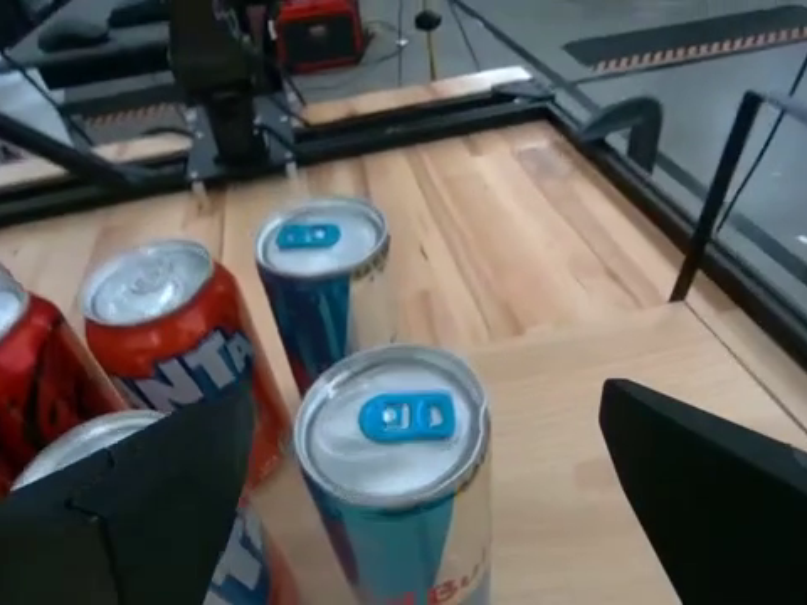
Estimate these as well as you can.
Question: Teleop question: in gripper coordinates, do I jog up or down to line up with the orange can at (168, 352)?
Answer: down

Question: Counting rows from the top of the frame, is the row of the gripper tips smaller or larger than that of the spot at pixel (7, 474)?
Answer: smaller

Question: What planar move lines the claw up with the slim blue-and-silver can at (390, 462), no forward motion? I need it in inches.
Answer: left 0.3, down 1.1

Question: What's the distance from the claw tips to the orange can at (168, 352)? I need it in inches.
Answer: 5.4

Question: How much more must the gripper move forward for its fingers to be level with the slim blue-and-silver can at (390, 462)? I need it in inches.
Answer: 0.7

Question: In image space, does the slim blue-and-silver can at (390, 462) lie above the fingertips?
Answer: no

